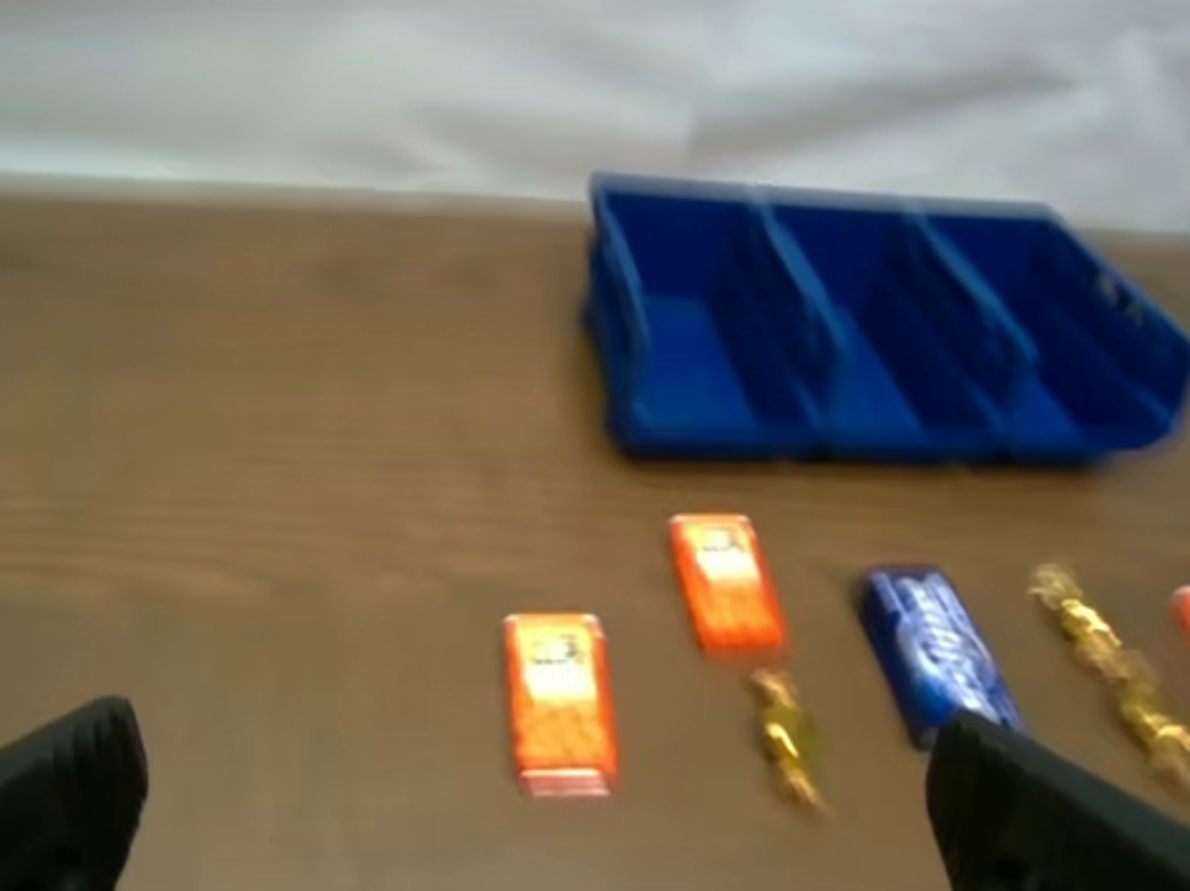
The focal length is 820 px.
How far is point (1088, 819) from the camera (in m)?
0.07
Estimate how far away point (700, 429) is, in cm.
40.8
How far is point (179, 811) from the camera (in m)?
0.28
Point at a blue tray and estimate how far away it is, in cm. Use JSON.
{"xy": [823, 325], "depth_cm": 39.2}
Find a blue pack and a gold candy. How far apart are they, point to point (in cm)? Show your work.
Blue pack: at (934, 658), depth ≈ 33.1 cm
Gold candy: at (1171, 743), depth ≈ 33.6 cm
Difference across the image ≈ 10.8 cm
Depth difference = 33.6 − 33.1 = 0.5 cm
Distance = √(difference across the image² + depth difference²) = √(10.8² + 0.5²) = 10.8 cm
